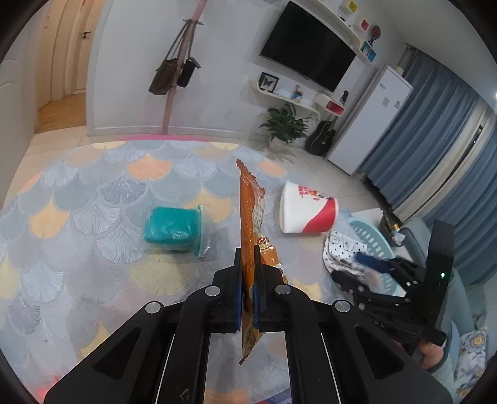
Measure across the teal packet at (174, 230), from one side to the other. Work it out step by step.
True span ~ 4.0 cm
Edges: (174, 207), (175, 251)
Span in pixels = sqrt((175 - 174)**2 + (251 - 207)**2) = 44 px
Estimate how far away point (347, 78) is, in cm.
172.7
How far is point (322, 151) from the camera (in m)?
2.475
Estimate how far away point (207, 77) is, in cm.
126.7
